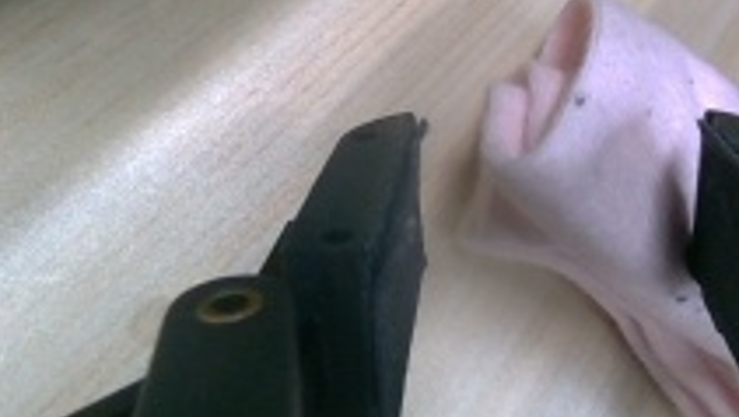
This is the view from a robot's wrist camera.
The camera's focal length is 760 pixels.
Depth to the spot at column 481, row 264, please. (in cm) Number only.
12.4

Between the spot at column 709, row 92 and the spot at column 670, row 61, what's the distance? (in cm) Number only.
1.1

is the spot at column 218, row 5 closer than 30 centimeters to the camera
Yep

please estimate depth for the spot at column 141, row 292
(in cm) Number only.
10.6

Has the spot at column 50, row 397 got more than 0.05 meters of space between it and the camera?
Yep

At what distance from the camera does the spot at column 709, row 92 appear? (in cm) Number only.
10.7

